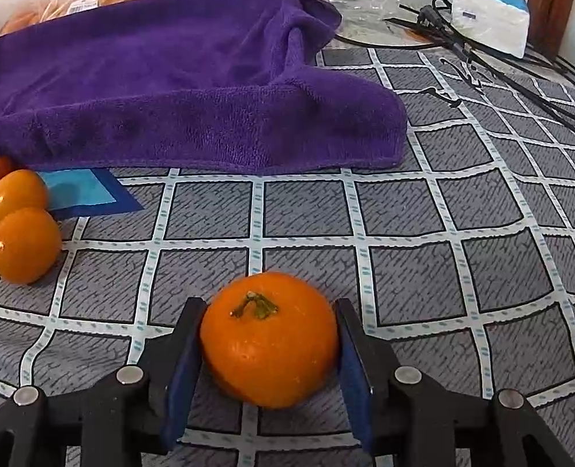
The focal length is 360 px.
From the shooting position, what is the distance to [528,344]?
0.364 feet

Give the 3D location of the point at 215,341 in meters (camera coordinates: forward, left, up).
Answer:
(0.093, 0.019, -0.029)

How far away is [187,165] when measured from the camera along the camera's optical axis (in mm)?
171

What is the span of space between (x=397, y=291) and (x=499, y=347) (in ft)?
0.156

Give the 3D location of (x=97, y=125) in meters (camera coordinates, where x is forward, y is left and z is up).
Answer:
(0.155, 0.096, 0.054)

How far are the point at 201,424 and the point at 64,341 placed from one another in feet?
0.208

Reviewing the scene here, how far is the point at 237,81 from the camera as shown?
0.705 ft

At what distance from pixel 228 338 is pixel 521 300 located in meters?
0.117

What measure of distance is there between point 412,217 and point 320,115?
0.208 feet

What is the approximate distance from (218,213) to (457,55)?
27.4 cm

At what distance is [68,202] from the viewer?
15.9cm

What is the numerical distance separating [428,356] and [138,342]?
0.104 metres

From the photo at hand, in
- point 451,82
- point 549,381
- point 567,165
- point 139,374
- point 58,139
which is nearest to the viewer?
point 139,374

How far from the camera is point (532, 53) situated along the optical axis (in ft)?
1.065

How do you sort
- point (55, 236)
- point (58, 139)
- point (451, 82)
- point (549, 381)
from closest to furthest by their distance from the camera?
point (549, 381) → point (55, 236) → point (58, 139) → point (451, 82)

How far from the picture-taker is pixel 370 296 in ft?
0.428

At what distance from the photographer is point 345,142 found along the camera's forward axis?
0.168 m

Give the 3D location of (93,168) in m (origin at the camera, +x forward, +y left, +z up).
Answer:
(0.173, 0.107, 0.035)

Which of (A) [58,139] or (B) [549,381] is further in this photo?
(A) [58,139]

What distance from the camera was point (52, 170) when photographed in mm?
171

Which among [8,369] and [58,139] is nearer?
[8,369]

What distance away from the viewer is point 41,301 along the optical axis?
12.4 cm

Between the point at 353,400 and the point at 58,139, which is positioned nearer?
the point at 353,400
